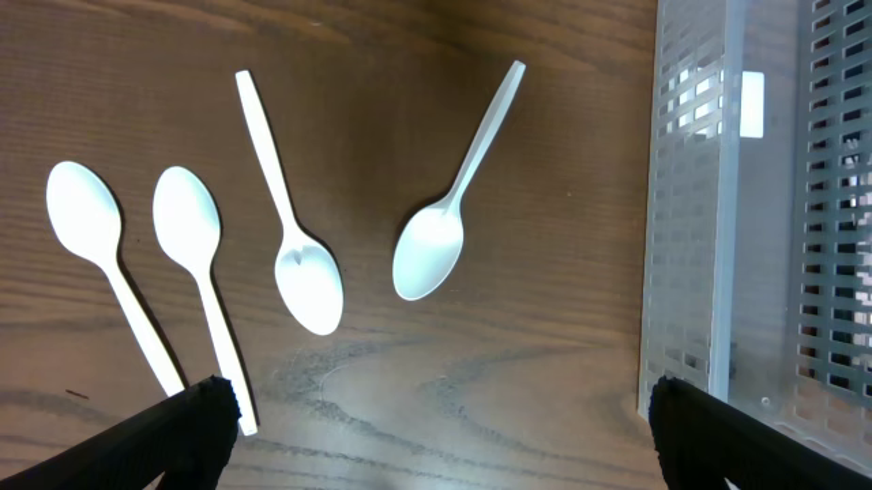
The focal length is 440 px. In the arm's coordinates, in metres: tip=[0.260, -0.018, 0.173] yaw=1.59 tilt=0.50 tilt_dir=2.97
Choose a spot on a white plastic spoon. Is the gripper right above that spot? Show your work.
White plastic spoon: at (307, 271)
Spot straight below the gripper: (407, 309)
Gap right in the picture ≈ -0.062 m
Gap up in the picture ≈ 0.023 m
Picture right, in the arm's axes = (cos(yaw), sin(yaw)) = (cos(1.59), sin(1.59)) = (-0.019, 1.000)
Picture up, in the arm's axes = (-sin(yaw), cos(yaw)) = (-1.000, -0.019)
Move = gap right × picture right + gap up × picture up = -0.062 × (-0.019, 1.000) + 0.023 × (-1.000, -0.019) = (-0.022, -0.062) m
New position = tip + move = (0.260, -0.018) + (-0.022, -0.062) = (0.238, -0.080) m
Length of the move = √((-0.022)² + (-0.062)²) = 0.066 m
Lined up (within 0.02 m)? 0.066 ≥ 0.02, so no
